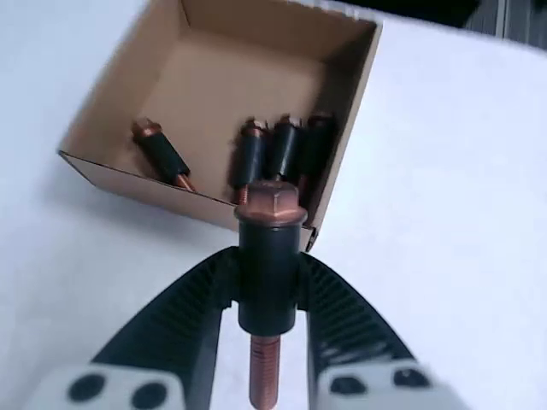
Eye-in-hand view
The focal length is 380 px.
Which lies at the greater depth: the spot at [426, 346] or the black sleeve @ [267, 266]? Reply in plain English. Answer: Measured from the camera, the farther of the spot at [426, 346] and the black sleeve @ [267, 266] is the spot at [426, 346].
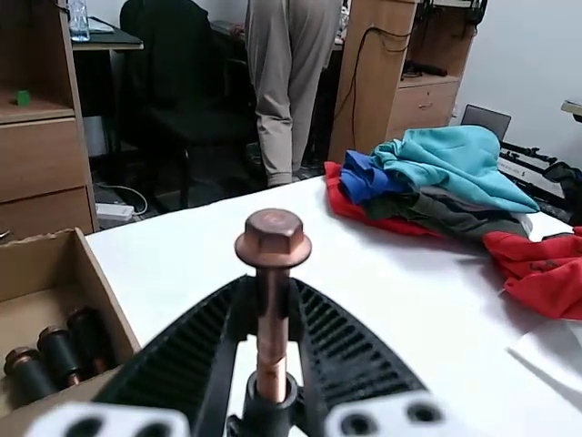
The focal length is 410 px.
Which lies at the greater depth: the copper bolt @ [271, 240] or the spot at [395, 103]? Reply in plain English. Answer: Measured from the camera, the farther of the copper bolt @ [271, 240] and the spot at [395, 103] is the spot at [395, 103].
